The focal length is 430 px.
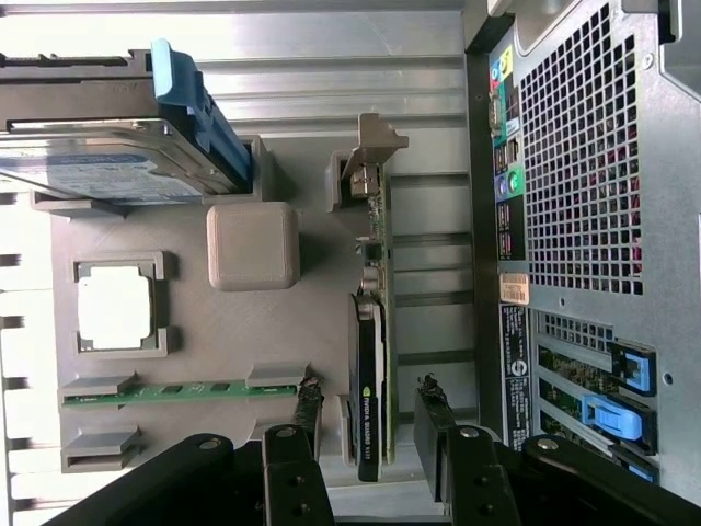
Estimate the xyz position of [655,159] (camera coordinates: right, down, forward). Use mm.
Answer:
(101, -36, 140)

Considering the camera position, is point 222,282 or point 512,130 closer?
point 222,282

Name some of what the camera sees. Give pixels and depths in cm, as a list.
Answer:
- gpu (372, 350): 20.5 cm

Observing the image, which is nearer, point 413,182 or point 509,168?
point 509,168

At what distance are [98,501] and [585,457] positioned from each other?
0.328ft

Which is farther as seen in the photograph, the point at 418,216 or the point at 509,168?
the point at 418,216

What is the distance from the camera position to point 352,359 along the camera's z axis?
0.709 ft

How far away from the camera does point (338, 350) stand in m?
0.282

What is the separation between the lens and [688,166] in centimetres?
12.8

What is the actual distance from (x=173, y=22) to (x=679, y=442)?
34.1 cm

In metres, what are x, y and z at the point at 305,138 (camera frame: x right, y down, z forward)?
(-0.029, -0.084, 0.280)

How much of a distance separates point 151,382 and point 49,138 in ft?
0.603

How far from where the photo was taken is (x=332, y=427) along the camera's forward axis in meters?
0.281

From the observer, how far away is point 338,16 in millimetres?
285

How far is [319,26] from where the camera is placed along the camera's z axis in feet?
0.932

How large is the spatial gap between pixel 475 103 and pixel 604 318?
0.524ft

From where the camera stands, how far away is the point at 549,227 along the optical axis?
21.4 centimetres

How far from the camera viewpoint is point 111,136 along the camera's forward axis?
0.449 ft
